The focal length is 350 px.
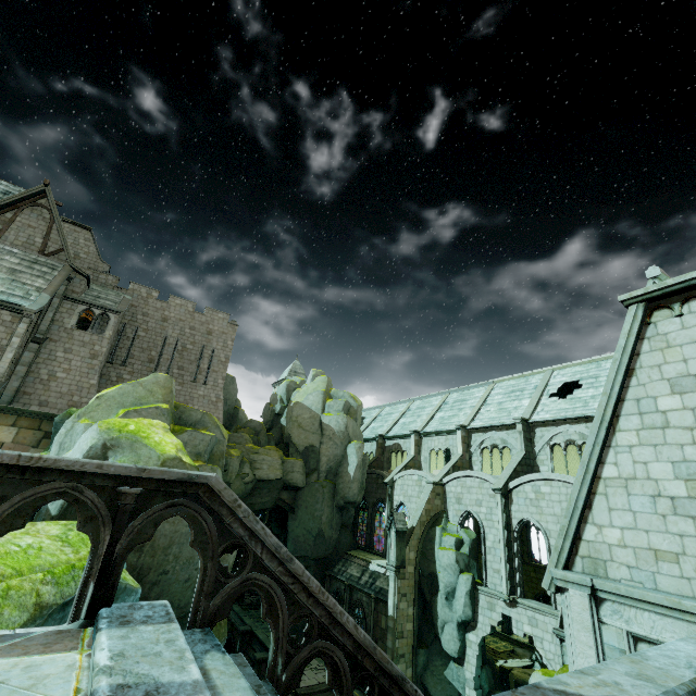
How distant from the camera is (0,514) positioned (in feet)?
9.00

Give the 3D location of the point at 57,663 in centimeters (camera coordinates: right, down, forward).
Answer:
(-189, 205, 226)

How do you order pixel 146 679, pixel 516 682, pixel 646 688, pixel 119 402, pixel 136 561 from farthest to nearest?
pixel 516 682 > pixel 119 402 > pixel 136 561 > pixel 646 688 > pixel 146 679

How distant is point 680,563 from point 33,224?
37.2 meters

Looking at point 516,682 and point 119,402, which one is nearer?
point 119,402

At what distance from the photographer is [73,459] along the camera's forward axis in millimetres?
2988

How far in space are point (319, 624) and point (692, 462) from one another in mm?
7510

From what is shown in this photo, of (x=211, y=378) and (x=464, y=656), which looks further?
(x=211, y=378)

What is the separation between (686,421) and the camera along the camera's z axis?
6.89 m

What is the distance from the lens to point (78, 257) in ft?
109

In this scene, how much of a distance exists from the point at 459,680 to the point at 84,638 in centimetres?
2884

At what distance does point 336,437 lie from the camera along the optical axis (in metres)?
33.9

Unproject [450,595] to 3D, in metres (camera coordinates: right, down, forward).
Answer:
(7.00, 16.85, 23.70)

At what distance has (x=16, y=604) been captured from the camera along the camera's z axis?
448 cm

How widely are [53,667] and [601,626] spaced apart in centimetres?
907

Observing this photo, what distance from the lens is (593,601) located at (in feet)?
23.2

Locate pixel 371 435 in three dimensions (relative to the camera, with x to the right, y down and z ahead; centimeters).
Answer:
(296, 1110, 4412)

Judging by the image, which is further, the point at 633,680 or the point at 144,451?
the point at 144,451

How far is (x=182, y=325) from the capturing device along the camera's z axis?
31.8 meters

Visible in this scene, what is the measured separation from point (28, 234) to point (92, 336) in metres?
8.56

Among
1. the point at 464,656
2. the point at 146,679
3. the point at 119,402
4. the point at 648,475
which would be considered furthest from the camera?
the point at 464,656

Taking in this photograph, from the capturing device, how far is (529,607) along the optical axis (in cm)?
2028

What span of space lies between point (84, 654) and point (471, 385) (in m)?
39.3
